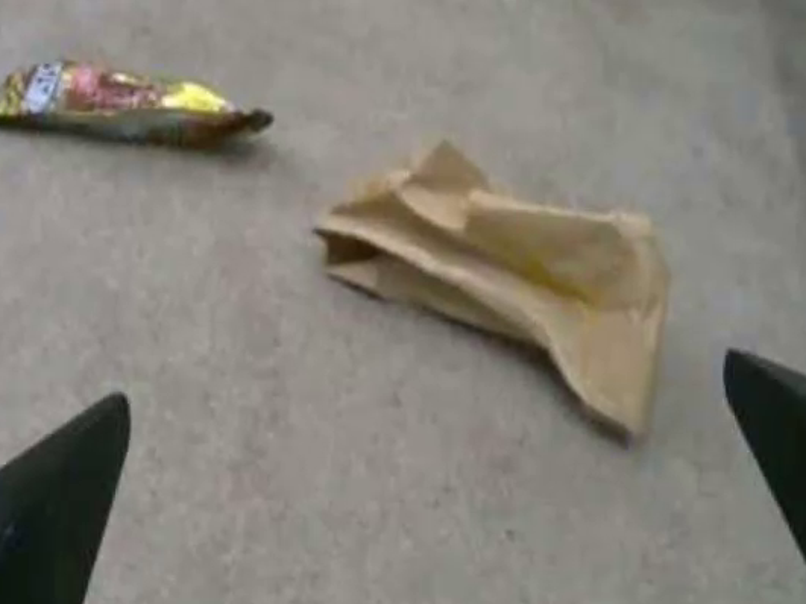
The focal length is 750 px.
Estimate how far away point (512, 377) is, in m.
0.379
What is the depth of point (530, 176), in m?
0.524
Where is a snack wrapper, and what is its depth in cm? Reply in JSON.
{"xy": [64, 96], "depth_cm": 50.9}
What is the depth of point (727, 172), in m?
0.559
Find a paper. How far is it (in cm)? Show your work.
Location: (569, 283)
Edge pixels: (369, 181), (661, 340)
Size in the image = √((661 - 369)² + (340 - 181)²) = 332 px
Real size ≈ 15.8 cm
Distance = focal length · real size / size in the image = 750 · 15.8 / 332 = 35.7 cm
